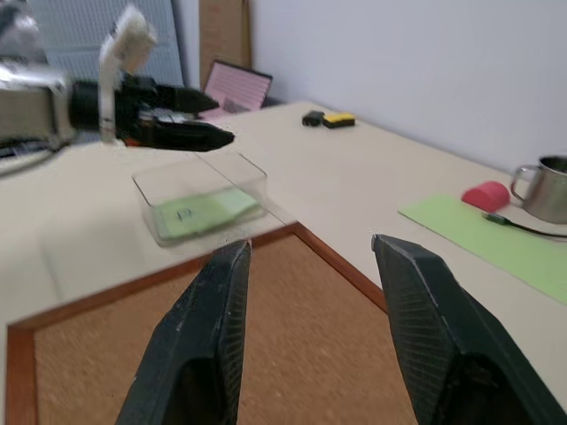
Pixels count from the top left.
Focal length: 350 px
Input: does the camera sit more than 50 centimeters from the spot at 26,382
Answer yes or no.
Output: no
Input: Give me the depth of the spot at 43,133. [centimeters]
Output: 29.0 centimeters
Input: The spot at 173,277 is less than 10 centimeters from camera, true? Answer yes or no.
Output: no
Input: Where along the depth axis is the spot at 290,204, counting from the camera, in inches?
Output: 19.2 inches
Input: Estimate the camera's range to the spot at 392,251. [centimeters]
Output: 9.0 centimeters
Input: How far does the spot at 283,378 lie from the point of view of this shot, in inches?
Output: 9.8 inches
